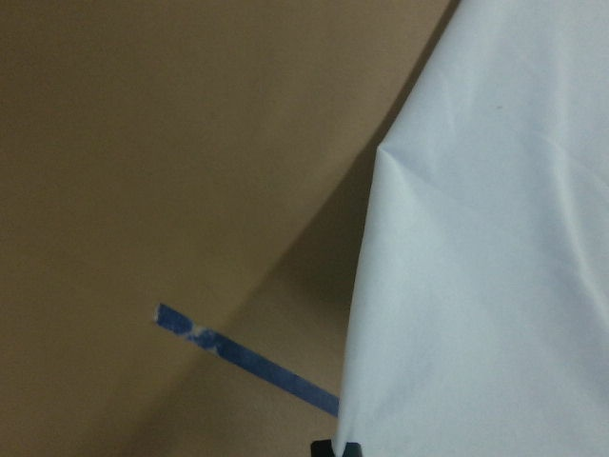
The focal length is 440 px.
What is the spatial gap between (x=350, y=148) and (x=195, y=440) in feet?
0.556

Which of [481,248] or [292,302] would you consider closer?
[292,302]

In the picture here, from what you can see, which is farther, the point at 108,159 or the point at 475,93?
the point at 475,93

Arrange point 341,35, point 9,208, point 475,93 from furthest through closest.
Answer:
point 475,93 > point 341,35 > point 9,208

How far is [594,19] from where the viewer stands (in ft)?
0.825

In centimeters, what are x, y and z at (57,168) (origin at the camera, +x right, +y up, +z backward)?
(-10.9, 2.7, -19.5)

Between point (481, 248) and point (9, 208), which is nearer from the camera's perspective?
point (9, 208)

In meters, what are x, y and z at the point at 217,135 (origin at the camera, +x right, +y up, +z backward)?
(-0.042, 0.045, -0.210)

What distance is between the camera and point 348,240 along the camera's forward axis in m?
0.232

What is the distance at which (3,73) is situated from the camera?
186mm

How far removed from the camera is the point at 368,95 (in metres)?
0.225

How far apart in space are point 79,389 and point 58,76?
0.144 m

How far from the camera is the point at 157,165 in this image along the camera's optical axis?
0.205m

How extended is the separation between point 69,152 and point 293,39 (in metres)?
0.115

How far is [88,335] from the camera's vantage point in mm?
208

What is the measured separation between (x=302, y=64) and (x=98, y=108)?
9.6 cm

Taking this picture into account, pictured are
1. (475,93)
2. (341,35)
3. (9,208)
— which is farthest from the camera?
(475,93)

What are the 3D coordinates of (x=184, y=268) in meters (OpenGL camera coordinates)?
(-0.058, -0.018, -0.214)

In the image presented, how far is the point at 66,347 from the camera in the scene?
0.673ft

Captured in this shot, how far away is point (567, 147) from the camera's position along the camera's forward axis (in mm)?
259

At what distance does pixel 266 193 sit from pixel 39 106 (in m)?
0.106

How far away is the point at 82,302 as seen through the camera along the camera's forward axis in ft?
0.672

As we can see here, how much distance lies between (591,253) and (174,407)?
10.14 inches
